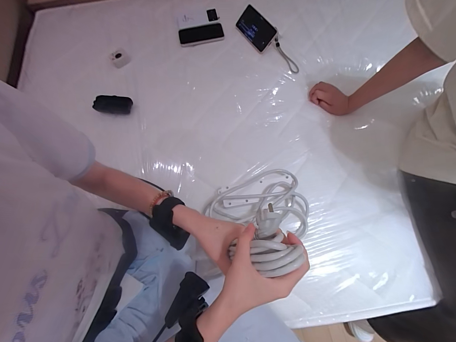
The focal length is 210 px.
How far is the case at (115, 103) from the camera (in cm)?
63.4
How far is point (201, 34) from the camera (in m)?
0.749
